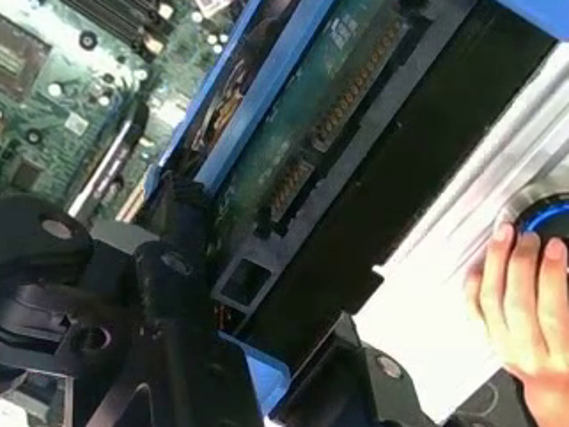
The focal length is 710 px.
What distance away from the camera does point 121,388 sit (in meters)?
0.096

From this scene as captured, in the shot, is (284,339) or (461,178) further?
(461,178)

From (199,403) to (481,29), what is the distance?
66 millimetres

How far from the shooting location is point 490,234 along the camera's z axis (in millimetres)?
544

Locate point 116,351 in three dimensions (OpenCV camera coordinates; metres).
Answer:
(-0.025, 0.021, 0.103)

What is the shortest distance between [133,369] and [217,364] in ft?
0.043

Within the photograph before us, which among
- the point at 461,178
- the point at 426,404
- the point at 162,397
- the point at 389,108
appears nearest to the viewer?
the point at 162,397

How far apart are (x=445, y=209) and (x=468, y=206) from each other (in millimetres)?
16

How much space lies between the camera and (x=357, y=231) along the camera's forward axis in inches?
4.69

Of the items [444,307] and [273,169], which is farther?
[444,307]

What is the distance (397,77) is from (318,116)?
14 mm

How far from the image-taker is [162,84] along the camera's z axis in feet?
1.482

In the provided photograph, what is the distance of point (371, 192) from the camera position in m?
0.116

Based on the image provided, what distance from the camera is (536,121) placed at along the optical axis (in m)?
0.508

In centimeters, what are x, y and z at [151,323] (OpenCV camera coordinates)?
(-1.9, 1.5, 9.6)

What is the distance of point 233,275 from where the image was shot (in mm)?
123

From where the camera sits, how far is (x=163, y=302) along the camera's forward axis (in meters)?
0.101

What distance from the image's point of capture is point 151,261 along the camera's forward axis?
0.110m

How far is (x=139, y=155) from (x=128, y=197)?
1.18 inches

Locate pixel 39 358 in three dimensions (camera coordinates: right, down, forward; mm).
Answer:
(-37, 22, 102)

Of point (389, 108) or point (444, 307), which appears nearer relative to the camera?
point (389, 108)

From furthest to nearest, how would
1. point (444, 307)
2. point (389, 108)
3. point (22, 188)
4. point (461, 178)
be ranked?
point (444, 307) → point (461, 178) → point (22, 188) → point (389, 108)
